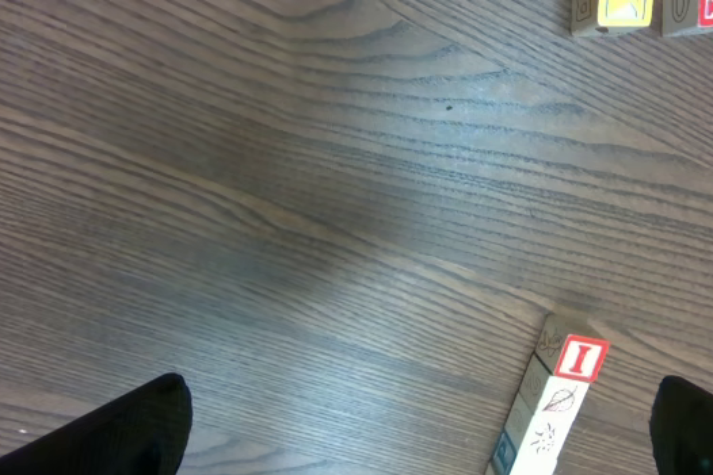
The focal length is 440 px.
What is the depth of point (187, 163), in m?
0.24
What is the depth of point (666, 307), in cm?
31.0
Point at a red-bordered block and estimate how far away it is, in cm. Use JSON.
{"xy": [583, 352], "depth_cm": 27.5}
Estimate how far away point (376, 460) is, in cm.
31.3
